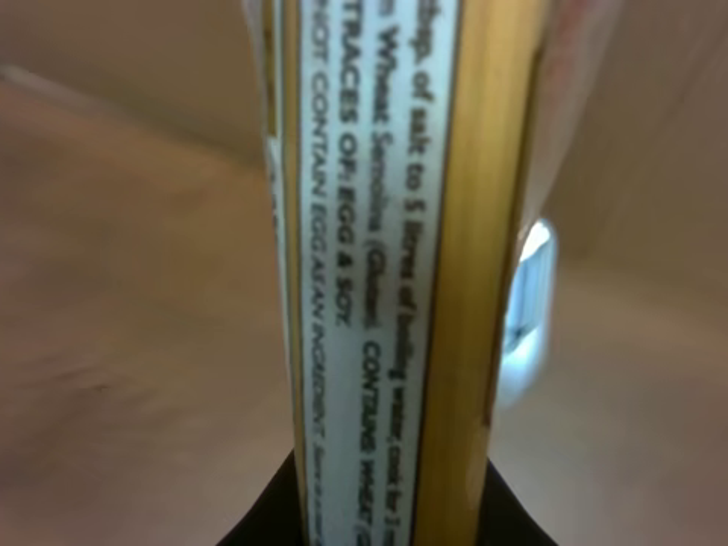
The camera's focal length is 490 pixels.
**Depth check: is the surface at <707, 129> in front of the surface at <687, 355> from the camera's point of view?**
yes

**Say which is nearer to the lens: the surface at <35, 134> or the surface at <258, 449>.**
surface at <258, 449>

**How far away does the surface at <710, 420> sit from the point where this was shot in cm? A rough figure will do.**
38

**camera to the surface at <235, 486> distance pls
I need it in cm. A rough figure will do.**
37

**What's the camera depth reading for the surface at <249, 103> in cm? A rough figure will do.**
47

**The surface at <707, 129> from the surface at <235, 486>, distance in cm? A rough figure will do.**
41

